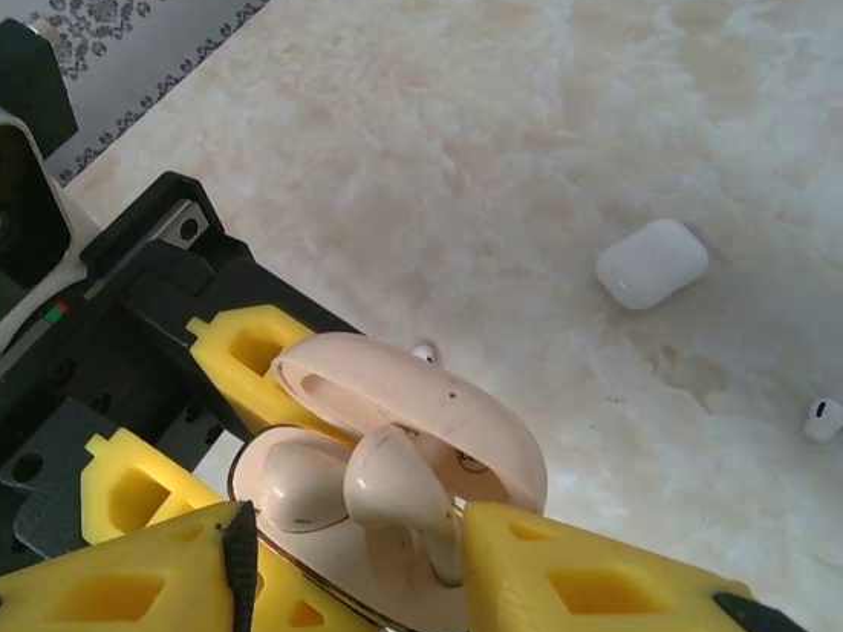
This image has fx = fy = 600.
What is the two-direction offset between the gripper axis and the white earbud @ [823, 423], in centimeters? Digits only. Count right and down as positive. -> +24.4, +11.8
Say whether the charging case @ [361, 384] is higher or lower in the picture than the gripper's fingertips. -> higher
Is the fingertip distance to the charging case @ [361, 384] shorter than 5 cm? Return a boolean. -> true
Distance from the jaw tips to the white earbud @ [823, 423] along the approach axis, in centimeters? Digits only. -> 18.1
